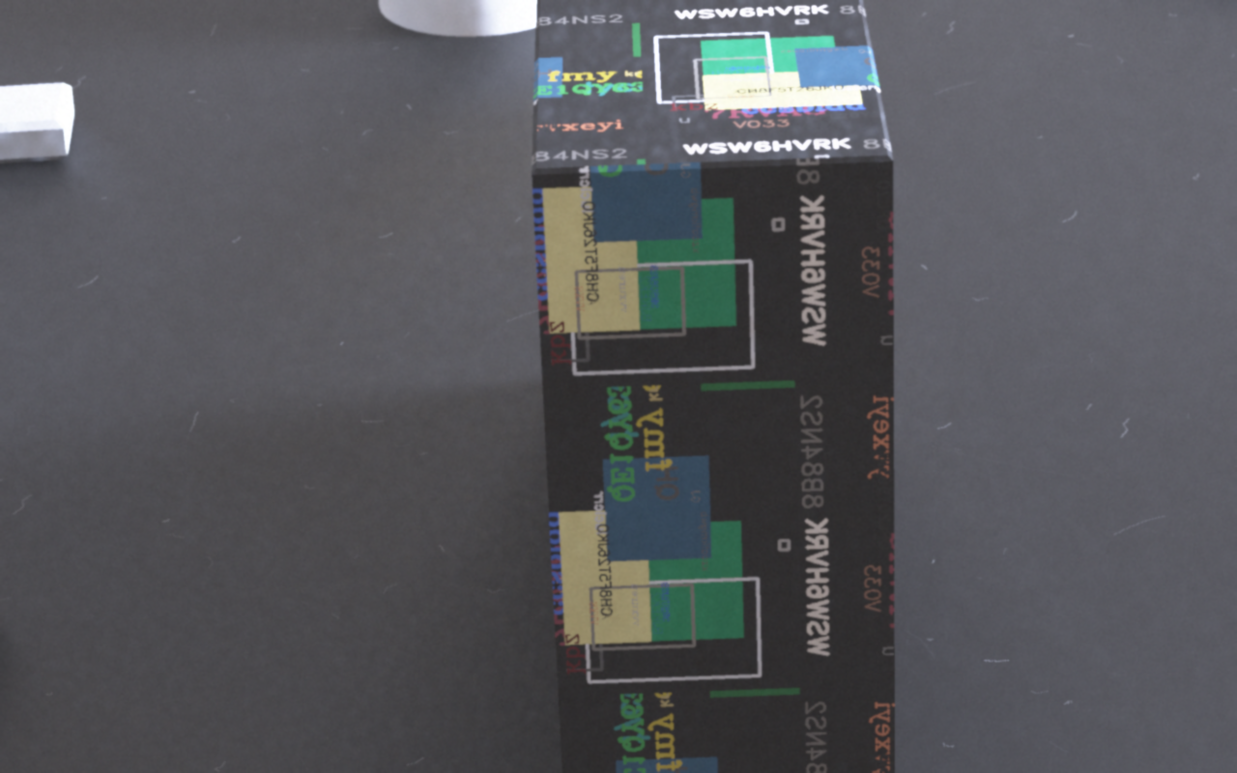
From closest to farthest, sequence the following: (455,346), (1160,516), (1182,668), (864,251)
(864,251), (1182,668), (1160,516), (455,346)

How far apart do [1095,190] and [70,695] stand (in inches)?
13.27

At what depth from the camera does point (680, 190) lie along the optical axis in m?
0.621

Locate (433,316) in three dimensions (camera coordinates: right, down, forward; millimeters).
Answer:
(-46, -17, 924)

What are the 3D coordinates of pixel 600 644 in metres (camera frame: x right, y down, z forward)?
(-0.003, 0.046, 0.661)

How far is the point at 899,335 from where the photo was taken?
90.5cm

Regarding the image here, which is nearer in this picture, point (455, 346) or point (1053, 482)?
point (1053, 482)

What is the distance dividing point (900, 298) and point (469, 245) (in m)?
0.116

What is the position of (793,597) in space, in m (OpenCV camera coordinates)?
(0.031, 0.037, 0.657)

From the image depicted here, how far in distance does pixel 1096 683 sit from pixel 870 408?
14.3 cm

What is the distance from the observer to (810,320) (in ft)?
2.074

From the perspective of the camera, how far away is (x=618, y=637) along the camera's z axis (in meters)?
0.660

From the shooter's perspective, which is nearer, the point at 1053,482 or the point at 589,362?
the point at 589,362

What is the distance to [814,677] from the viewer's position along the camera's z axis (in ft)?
2.180

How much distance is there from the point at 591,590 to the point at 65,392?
272mm

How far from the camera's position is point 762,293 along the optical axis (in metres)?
0.630

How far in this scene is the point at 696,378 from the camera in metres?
0.637

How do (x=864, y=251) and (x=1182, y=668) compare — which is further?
(x=1182, y=668)

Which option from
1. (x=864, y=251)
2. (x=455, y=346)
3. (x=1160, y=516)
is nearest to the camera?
(x=864, y=251)

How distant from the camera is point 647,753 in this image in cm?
67.2

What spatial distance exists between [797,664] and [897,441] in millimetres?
199

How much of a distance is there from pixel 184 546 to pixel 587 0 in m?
0.196

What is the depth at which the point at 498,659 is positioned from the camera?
2.546 feet
